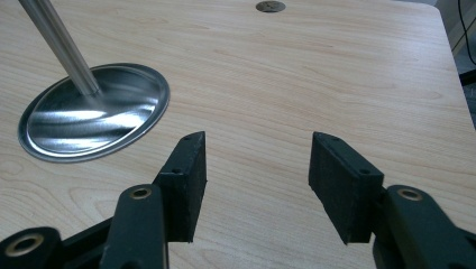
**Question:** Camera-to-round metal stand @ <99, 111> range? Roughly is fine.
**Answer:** 9 in

